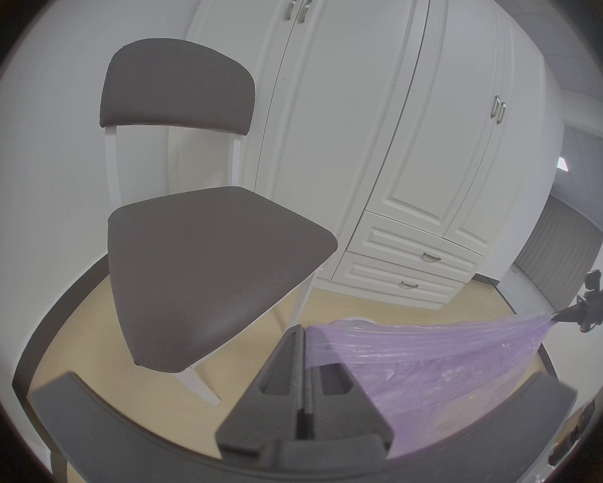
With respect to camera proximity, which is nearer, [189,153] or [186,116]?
[186,116]

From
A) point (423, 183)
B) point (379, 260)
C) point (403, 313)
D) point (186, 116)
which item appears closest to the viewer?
point (186, 116)

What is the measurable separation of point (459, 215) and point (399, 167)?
14.51 inches

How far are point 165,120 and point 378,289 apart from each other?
3.289 ft

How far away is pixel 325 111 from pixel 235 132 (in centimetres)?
27.3

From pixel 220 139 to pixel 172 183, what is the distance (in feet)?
0.987

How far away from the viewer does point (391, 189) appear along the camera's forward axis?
54.2 cm

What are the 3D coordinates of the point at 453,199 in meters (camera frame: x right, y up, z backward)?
(0.598, 0.167, -0.523)

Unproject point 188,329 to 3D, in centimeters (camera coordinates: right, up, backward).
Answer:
(-10.3, -8.0, -12.8)

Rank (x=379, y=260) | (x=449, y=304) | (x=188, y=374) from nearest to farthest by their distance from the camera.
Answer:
(x=188, y=374)
(x=379, y=260)
(x=449, y=304)

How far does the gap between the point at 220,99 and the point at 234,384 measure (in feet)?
2.551

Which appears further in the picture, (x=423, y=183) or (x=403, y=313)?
(x=403, y=313)

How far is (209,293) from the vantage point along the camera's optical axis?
0.169 m

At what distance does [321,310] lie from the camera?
726 mm

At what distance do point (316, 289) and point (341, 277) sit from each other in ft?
0.492

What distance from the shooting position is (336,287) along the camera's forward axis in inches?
32.10

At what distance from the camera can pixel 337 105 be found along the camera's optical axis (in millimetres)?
424

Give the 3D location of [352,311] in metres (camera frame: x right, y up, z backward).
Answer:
(0.243, -0.329, -0.756)

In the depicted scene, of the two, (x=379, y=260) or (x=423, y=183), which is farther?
(x=379, y=260)

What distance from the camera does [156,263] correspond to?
176 millimetres

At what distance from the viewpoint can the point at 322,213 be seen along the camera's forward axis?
0.614 meters

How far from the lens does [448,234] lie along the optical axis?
60.0 centimetres

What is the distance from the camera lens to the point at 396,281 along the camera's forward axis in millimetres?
755
